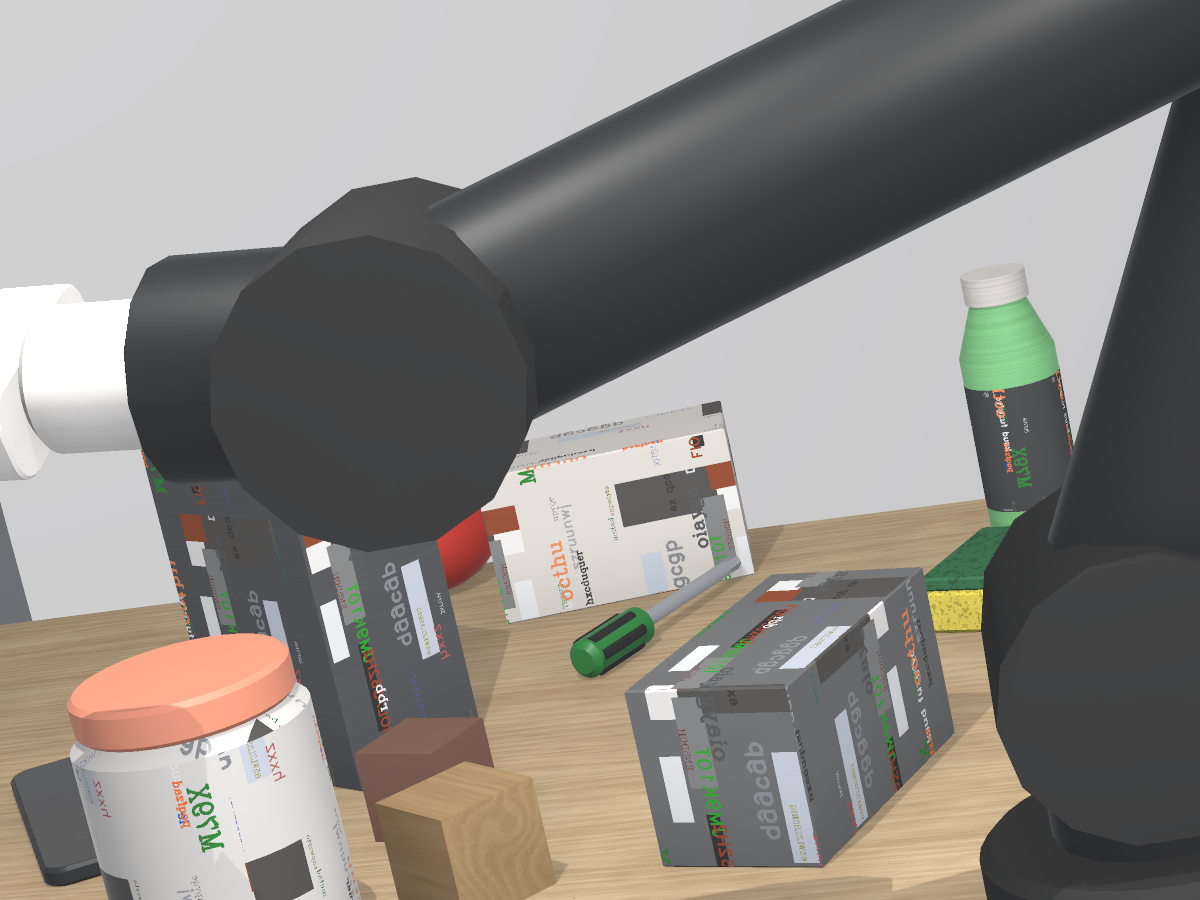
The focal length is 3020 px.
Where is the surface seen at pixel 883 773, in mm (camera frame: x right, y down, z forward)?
(106, 120, 1125)

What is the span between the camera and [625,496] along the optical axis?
4.735 ft

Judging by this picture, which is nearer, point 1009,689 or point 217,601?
point 1009,689

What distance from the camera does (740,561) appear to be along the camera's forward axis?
1.443 m

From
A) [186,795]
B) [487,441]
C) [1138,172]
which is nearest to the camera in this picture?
[487,441]

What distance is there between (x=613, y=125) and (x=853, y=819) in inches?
13.20

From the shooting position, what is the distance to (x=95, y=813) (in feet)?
3.482

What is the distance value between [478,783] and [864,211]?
338 mm

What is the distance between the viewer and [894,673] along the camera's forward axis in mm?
1139

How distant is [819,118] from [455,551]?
2.242ft

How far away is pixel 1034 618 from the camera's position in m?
0.902

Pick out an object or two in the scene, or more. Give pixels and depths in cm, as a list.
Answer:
- box [791, 719]: 106.5 cm
- bottle [1012, 393]: 139.0 cm

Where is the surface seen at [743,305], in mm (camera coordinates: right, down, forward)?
(42, -42, 878)

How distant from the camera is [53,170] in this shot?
3.881 metres

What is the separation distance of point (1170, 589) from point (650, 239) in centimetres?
19.0

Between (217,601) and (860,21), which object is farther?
(217,601)

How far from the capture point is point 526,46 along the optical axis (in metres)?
4.004

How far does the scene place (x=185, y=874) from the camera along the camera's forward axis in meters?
1.048
